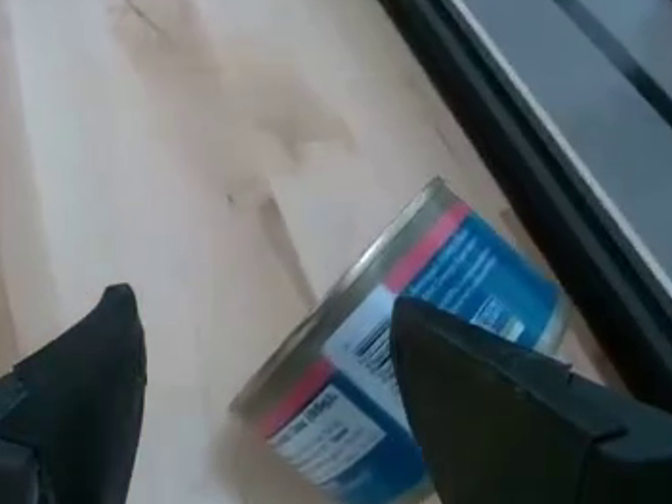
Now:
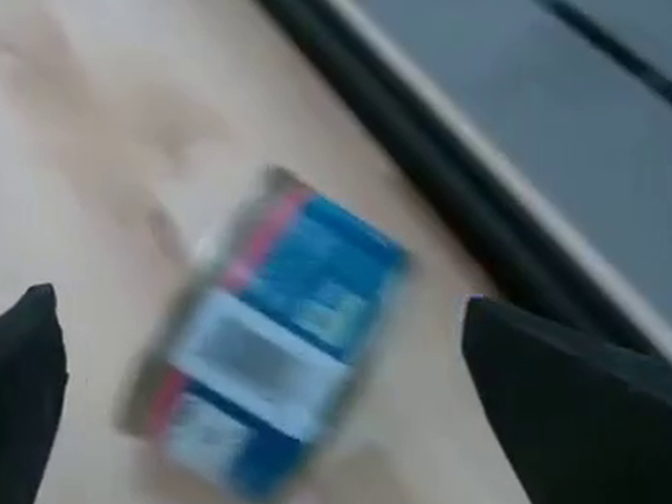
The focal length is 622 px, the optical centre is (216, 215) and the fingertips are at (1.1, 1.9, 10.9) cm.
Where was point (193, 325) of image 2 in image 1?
[349, 319]
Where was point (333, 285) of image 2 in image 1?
[489, 304]
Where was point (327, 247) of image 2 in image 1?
[482, 264]
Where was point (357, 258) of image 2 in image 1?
[512, 281]
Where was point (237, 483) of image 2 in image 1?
[350, 486]
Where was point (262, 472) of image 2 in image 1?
[385, 482]
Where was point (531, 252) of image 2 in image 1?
[647, 310]
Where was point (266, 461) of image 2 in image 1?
[391, 469]
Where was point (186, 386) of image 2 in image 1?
[327, 378]
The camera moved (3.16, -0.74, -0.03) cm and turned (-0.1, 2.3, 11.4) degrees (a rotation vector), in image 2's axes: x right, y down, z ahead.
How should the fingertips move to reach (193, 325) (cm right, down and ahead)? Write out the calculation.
Same point in image 1: (349, 319)
Lens distortion: small
With the camera's turn undone = (349, 319) rotated by (0.1, -2.3, -11.4) degrees = (341, 291)
Disparity in x = 341 - 193 = 148 px
Pixels from centre = 341 - 216 = 125 px
Depth = (focal length × move right - pixels from centre × move ahead) / disparity = (622 × 3.16 - 125 × (-0.03)) / 148 = (1965.52 - (-3.75)) / 148 = 1969.27 / 148 = 13.3 cm
Right of the camera = (x - centre x) × depth / focal length = (193 - 216) × 13.3 / 622 = -0.5 cm
Down from the camera = (y - centre y) × depth / focal length = (325 - 215) × 13.3 / 622 = 2.4 cm
Offset = (right, down, depth) - fingertips = (-0.5, 2.4, 13.3) - (1.1, 1.9, 10.9) = (-1.6, 0.5, 2.4) cm
If I closed now, would that point be between the fingertips? no
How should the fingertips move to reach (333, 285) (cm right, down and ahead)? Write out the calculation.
Same point in image 1: (489, 304)
Lens distortion: small
With the camera's turn undone = (489, 304) rotated by (0.1, -2.3, -11.4) degrees = (472, 249)
Disparity in x = 472 - 333 = 139 px
Pixels from centre = 472 - 216 = 256 px
Depth = (focal length × move right - pixels from centre × move ahead) / disparity = (622 × 3.16 - 256 × (-0.03)) / 139 = (1965.52 - (-7.68)) / 139 = 1973.2 / 139 = 14.2 cm
Right of the camera = (x - centre x) × depth / focal length = (333 - 216) × 14.2 / 622 = 2.7 cm
Down from the camera = (y - centre y) × depth / focal length = (285 - 215) × 14.2 / 622 = 1.6 cm
Offset = (right, down, depth) - fingertips = (2.7, 1.6, 14.2) - (1.1, 1.9, 10.9) = (1.6, -0.3, 3.3) cm
If I closed now, would that point be between the fingertips? no
